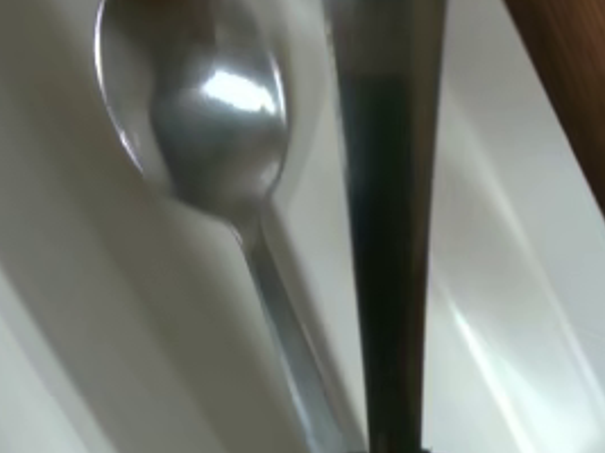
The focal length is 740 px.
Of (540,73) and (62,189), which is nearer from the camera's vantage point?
(62,189)

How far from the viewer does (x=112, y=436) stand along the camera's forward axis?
19.5 centimetres

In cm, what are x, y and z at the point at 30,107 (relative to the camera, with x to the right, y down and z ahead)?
(-6.8, -3.0, 19.5)

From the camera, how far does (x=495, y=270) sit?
0.649ft

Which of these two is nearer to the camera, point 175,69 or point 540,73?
point 175,69

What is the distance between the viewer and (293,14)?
20.0 cm

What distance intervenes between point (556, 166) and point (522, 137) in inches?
0.46

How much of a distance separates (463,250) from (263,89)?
0.228ft

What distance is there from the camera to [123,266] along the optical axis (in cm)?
19.7

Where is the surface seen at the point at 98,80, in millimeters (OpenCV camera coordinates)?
(-51, -37, 195)

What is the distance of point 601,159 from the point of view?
0.720 feet

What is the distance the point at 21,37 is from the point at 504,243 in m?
0.14

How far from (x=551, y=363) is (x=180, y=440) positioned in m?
0.10

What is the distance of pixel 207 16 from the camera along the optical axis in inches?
7.72

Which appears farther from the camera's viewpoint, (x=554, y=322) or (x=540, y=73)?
(x=540, y=73)

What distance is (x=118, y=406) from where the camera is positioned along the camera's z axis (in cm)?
19.0

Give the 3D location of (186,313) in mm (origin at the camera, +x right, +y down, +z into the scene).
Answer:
(-30, 23, 199)

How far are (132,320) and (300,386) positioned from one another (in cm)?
4.8

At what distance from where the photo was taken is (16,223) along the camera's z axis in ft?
0.63

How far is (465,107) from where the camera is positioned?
19.0 centimetres

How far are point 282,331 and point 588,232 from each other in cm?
8.6
